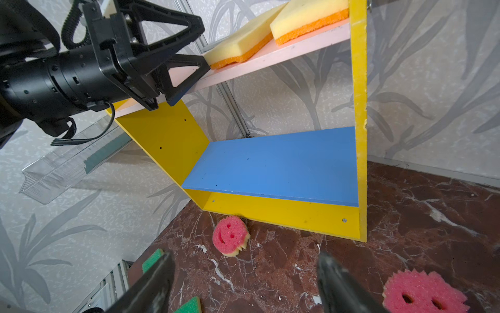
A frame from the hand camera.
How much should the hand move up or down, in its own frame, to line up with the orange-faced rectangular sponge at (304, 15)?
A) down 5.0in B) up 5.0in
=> B
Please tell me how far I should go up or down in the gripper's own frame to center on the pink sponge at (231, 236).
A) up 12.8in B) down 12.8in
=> B
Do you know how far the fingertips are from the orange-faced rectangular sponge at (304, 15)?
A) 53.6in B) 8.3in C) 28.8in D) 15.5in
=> B
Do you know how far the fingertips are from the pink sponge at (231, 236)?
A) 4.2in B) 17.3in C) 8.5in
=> B
